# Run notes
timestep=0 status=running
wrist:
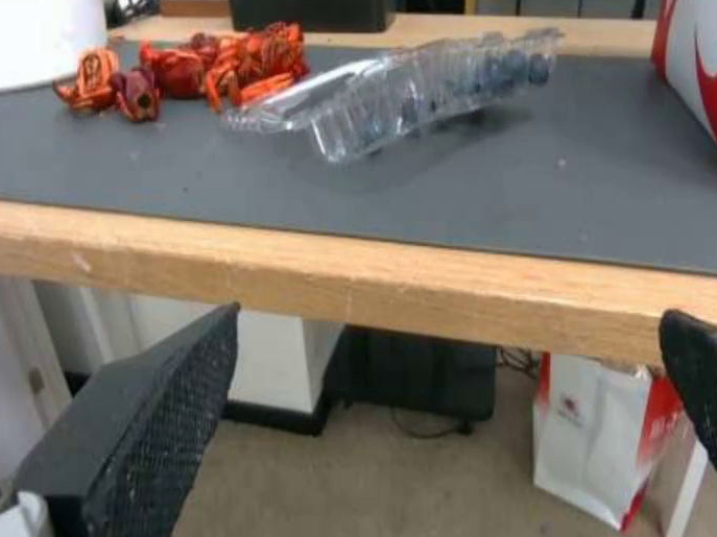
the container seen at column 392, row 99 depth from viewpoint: 37.0 cm
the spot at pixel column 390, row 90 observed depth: 37.3 cm
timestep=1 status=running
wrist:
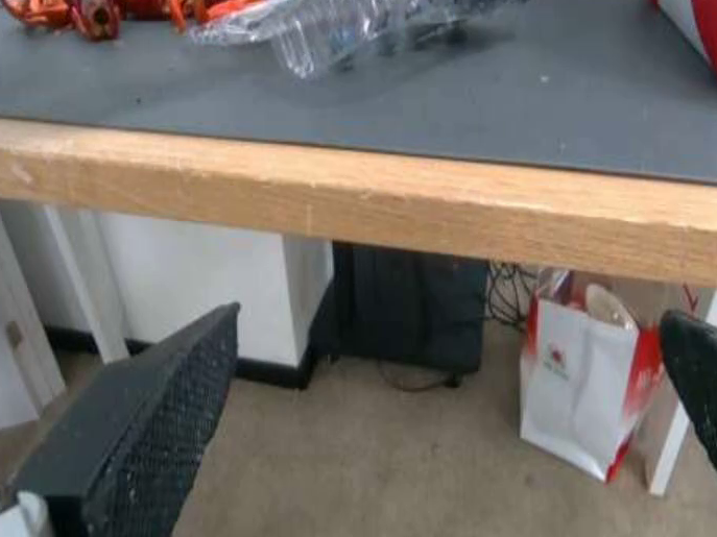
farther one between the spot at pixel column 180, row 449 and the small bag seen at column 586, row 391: the small bag seen at column 586, row 391
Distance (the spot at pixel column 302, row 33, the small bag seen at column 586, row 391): 86.9 cm
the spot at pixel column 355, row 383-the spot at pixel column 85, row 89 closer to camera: the spot at pixel column 85, row 89
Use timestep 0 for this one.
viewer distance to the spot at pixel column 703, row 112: 35.9 cm
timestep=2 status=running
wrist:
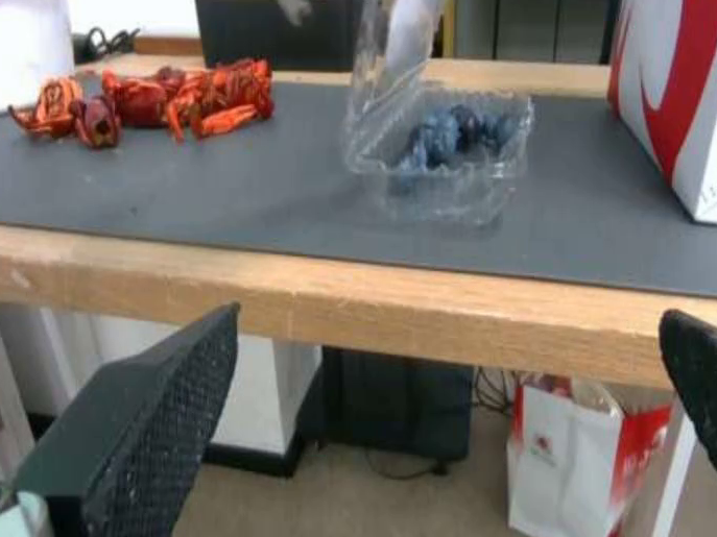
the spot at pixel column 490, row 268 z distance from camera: 26.0 cm
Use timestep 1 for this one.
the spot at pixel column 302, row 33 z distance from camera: 32.8 cm
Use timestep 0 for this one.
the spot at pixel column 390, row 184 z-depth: 32.7 cm
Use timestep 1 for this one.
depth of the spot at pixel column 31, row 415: 130.8 cm
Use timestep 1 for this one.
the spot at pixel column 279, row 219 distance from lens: 24.7 cm
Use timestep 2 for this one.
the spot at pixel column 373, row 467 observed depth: 126.4 cm
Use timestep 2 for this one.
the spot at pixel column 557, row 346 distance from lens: 22.3 cm
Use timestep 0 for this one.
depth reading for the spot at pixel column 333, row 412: 132.6 cm
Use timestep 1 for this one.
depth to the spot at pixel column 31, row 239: 124.7 cm
